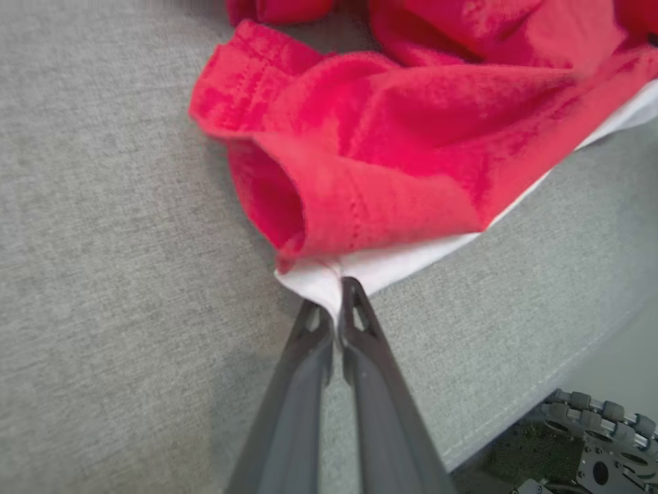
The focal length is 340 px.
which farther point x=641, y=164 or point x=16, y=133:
point x=641, y=164
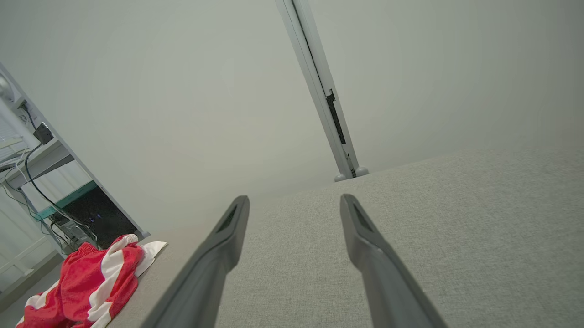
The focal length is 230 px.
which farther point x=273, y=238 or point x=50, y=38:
point x=50, y=38
